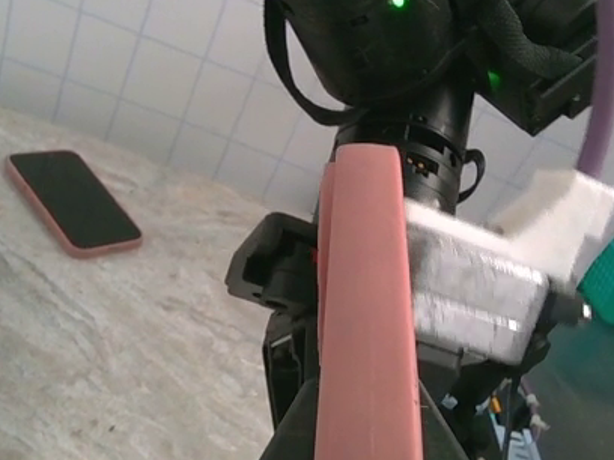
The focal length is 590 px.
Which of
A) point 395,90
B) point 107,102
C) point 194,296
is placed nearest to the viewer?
point 395,90

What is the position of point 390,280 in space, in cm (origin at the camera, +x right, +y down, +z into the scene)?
(1.2, 0.7, 8.1)

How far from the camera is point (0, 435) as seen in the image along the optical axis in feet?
1.271

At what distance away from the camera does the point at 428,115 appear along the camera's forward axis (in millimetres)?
231

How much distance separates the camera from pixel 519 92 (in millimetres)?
231

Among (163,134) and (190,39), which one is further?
(163,134)

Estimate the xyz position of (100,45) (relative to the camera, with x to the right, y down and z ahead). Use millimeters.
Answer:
(-243, -218, 706)

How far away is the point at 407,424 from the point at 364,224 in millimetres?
31

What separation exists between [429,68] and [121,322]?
371mm

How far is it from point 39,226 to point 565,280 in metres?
0.503

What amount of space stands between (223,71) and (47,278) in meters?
0.340

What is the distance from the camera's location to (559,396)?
65.4 cm

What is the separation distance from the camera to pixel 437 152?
8.96 inches

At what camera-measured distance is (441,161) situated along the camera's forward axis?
0.745ft

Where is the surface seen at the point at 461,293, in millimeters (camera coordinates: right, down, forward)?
(36, 15, 137)

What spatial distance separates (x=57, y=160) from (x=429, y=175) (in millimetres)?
494

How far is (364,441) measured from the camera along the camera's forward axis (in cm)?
6.7

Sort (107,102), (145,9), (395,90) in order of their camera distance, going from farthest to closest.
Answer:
(107,102) → (145,9) → (395,90)

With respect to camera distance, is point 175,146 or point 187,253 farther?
point 175,146

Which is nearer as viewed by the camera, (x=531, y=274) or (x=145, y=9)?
(x=531, y=274)

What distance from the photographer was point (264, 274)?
20.6 cm

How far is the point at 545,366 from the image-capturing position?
0.690 meters

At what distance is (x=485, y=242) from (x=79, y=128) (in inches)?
28.24
